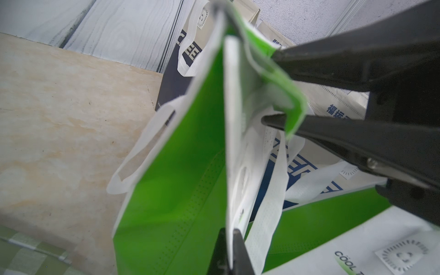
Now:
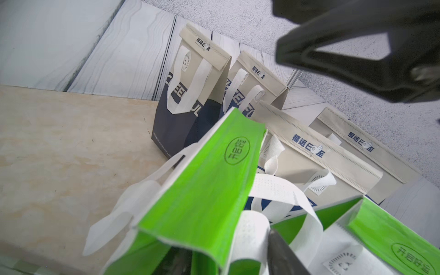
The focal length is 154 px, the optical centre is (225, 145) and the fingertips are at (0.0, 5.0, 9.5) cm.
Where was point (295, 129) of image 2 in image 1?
[332, 98]
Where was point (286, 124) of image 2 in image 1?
[321, 91]
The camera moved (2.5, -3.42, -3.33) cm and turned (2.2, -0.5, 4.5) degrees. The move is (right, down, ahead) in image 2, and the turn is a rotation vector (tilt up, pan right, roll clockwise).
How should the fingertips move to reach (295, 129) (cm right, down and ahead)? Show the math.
Same point in image 1: (332, 98)
Lens distortion: small
Corrected for the turn = (332, 98) rotated by (-2.2, 0.5, -4.5) degrees = (329, 96)
Shift in x = 329 - 295 = 34 px
Pixels from centre = 329 - 225 = 104 px
Depth = (focal length × move right - pixels from centre × move ahead) / shift = (154 × 2.5 - 104 × (-3.33)) / 34 = (385 - (-346.32)) / 34 = 731.32 / 34 = 21.5 cm
Right of the camera ≈ 9.7 cm
Down from the camera ≈ -2.1 cm
Offset = (right, down, depth) - fingertips = (9.7, -2.1, 21.5) - (0.0, 5.0, 9.5) = (9.7, -7.1, 12.0) cm
Between the fingers? no
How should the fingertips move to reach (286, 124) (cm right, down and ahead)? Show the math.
Same point in image 1: (321, 91)
Lens distortion: small
Corrected for the turn = (321, 91) rotated by (-2.2, 0.5, -4.5) degrees = (317, 90)
Shift in y = 90 - 124 = -34 px
Pixels from centre = 90 - 145 = -55 px
Depth = (focal length × move down - pixels from centre × move ahead) / shift = (154 × (-3.42) - (-55) × (-3.33)) / (-34) = (-526.68 - 183.15) / (-34) = -709.83 / (-34) = 20.9 cm
Right of the camera ≈ 8.2 cm
Down from the camera ≈ -2.7 cm
Offset = (right, down, depth) - fingertips = (8.2, -2.7, 20.9) - (0.0, 5.0, 9.5) = (8.2, -7.7, 11.4) cm
Between the fingers? no
